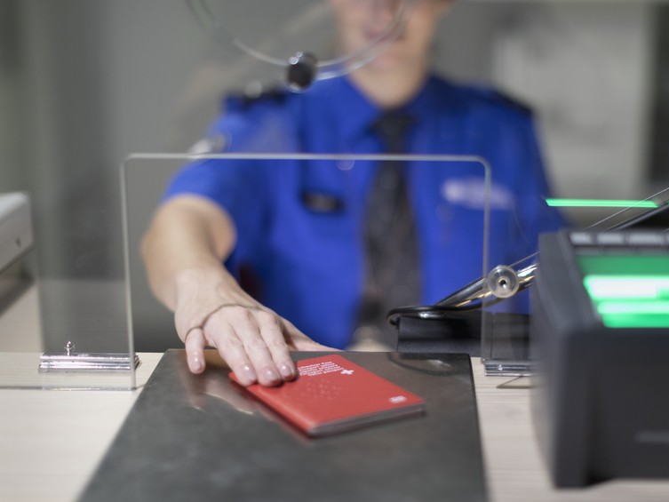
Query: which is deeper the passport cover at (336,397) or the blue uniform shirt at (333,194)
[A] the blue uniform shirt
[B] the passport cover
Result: [A] the blue uniform shirt
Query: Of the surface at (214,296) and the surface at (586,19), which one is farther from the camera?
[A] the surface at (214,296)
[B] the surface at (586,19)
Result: [B] the surface at (586,19)
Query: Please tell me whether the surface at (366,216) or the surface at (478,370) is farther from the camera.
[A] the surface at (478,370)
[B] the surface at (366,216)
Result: [B] the surface at (366,216)
